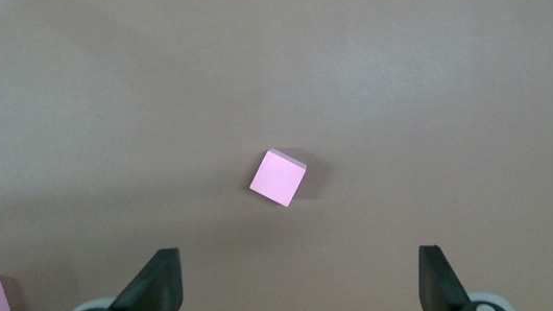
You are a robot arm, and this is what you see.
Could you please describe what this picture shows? A pink block sits on a plain greyish-brown surface between two dark gripper fingers, with part of another pink object at the lower left edge.
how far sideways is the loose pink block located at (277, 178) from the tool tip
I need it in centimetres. 5.9 centimetres to the left
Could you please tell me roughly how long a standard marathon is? About 42.2 kilometres
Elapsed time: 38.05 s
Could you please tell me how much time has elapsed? 38.05 s
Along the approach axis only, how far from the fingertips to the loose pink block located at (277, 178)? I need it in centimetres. 40.7 centimetres
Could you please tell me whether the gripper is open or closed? It is open.
